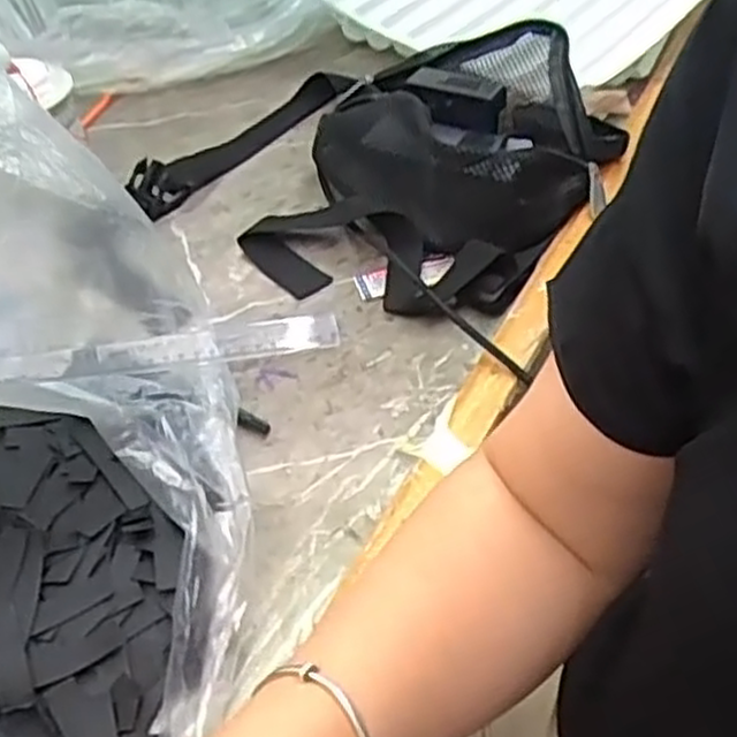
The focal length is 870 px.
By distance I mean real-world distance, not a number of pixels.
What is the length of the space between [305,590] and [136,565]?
3.57 inches

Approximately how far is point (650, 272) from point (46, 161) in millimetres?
394

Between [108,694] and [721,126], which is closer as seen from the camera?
[721,126]

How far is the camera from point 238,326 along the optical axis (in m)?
0.597

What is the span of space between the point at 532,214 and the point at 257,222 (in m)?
0.208

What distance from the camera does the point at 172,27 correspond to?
80.5 centimetres

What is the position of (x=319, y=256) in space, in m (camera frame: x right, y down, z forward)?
(-0.037, -0.085, 0.654)

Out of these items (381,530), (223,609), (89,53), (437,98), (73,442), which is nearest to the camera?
(223,609)

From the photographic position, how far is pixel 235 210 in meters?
0.696

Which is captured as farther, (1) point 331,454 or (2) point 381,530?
(1) point 331,454

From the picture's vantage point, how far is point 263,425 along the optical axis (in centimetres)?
53.4

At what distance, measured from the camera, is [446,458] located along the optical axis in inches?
19.36

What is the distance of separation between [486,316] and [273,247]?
6.79 inches

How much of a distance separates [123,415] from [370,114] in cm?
36.8

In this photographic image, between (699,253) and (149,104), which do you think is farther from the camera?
(149,104)

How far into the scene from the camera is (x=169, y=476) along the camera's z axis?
42.4cm

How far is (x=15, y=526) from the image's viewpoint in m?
0.464

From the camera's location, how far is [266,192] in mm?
715

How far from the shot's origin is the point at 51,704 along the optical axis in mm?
411

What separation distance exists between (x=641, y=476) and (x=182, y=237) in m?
0.449

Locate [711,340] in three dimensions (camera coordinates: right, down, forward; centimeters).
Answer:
(9.7, -0.8, 24.5)

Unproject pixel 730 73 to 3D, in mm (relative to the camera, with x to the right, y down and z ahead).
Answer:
(97, -79, 231)

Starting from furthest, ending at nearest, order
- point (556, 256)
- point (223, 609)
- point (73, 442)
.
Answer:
point (556, 256) > point (73, 442) > point (223, 609)
